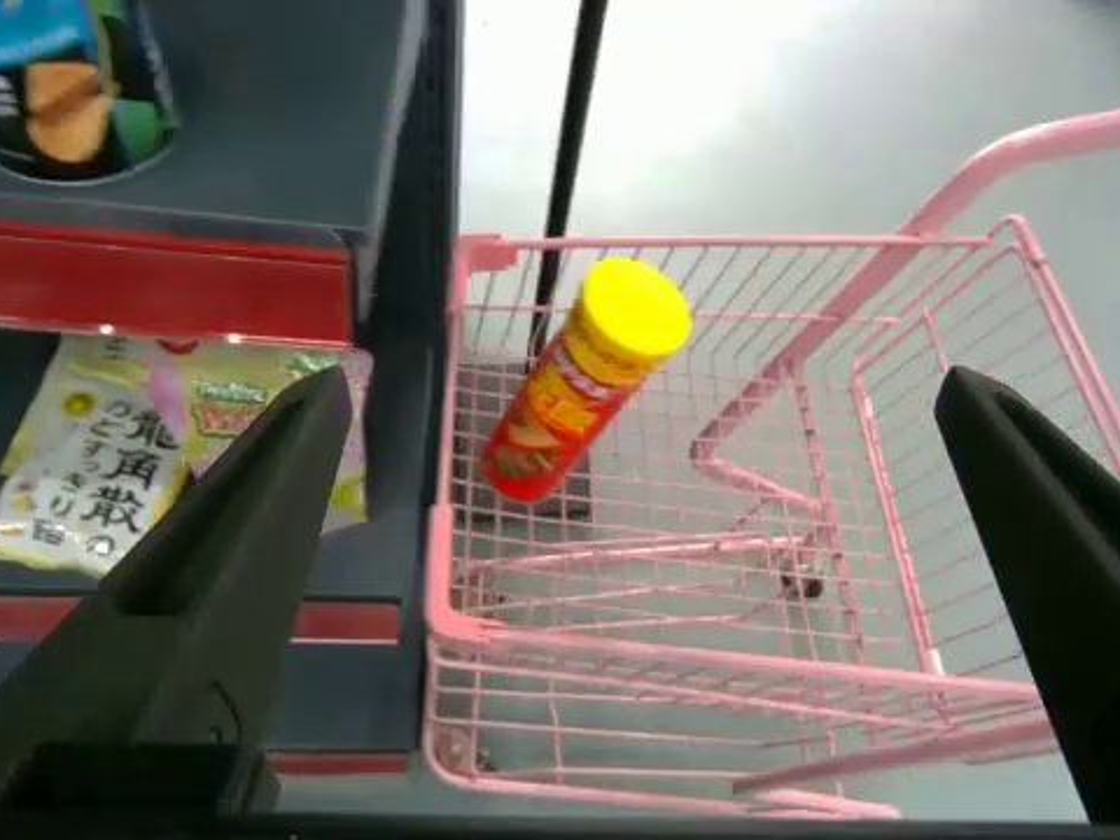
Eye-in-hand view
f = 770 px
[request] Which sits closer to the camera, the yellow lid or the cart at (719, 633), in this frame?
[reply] the yellow lid
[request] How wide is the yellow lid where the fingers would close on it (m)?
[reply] about 0.066 meters
